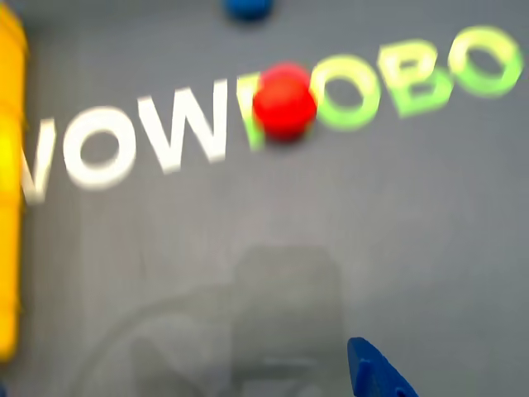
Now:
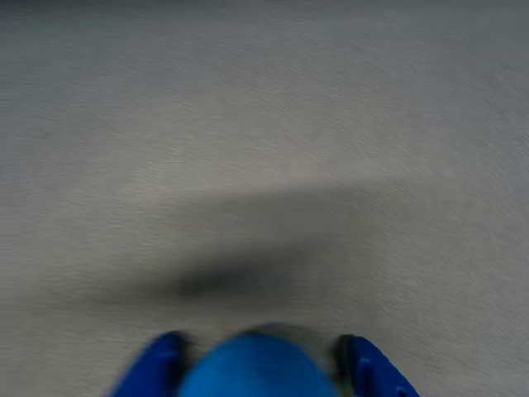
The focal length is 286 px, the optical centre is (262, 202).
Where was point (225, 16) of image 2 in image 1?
out of view
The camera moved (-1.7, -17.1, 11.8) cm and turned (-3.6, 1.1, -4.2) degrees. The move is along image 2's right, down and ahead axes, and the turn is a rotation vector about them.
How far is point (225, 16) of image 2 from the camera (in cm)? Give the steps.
Same point in image 1: out of view, so can't triangulate
Estimated depth: about 13.2 cm
